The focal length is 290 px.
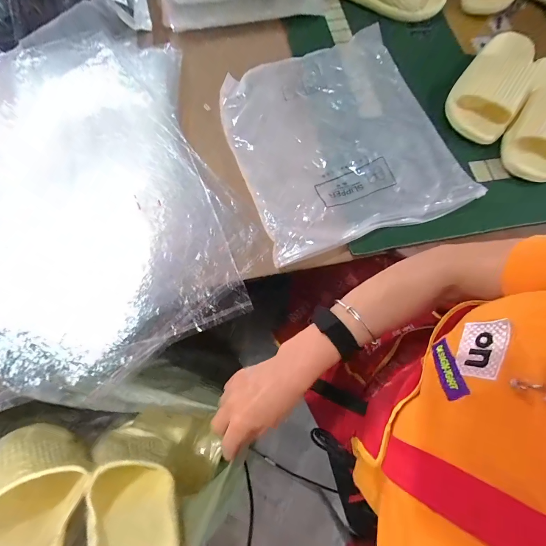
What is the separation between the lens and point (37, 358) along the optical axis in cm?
33.0

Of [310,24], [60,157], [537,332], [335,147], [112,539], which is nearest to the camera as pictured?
[537,332]

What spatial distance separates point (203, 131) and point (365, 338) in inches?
18.37

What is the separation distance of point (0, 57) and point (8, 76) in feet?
0.175

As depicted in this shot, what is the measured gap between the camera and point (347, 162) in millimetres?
483

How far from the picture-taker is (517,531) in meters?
0.128

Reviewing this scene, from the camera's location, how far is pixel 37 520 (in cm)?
32.8

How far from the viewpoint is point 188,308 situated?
38.8 cm

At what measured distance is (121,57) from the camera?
47.9 centimetres

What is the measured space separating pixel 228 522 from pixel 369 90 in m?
1.228

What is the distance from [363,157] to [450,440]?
0.427 metres

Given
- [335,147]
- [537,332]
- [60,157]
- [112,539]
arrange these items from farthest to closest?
[335,147]
[60,157]
[112,539]
[537,332]

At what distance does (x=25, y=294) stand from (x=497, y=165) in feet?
2.395

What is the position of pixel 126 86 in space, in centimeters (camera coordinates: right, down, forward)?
(-23.7, -30.3, 46.5)

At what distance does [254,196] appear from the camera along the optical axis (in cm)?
45.0

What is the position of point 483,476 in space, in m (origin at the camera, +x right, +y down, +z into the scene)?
(0.109, 0.105, 0.148)

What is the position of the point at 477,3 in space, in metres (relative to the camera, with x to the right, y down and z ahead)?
(0.442, -0.583, 0.621)

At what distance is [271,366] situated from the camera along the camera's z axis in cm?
31.5

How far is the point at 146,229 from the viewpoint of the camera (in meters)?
0.395

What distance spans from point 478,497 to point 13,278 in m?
0.491

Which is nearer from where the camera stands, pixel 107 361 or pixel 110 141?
pixel 107 361

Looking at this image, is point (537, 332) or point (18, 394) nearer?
point (537, 332)

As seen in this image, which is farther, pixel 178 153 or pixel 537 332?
pixel 178 153
